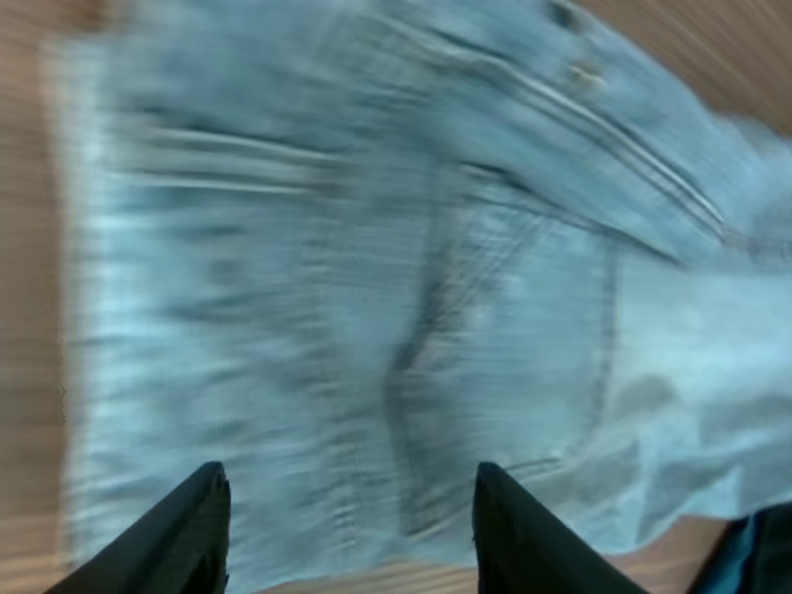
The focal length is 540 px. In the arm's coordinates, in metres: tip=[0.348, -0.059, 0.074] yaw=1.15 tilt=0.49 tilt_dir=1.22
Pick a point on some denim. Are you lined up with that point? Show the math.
Denim: at (444, 256)
Spot straight below the gripper: (222, 307)
Error right in the image ≈ 0.082 m
Error up in the image ≈ 0.004 m
Image right, in the arm's axes = (cos(yaw), sin(yaw)) = (cos(1.15), sin(1.15)) = (0.408, 0.913)
Image up, in the arm's axes = (-sin(yaw), cos(yaw)) = (-0.913, 0.408)
Move = error right × image right + error up × image up = 0.082 × (0.408, 0.913) + 0.004 × (-0.913, 0.408) = (0.030, 0.076) m
Goal = tip + move = (0.348, -0.059) + (0.030, 0.076) = (0.378, 0.017) m
Distance to move = √(0.030² + 0.076²) = 0.082 m
Lined up (within 0.02 m)? 0.082 ≥ 0.02, so no
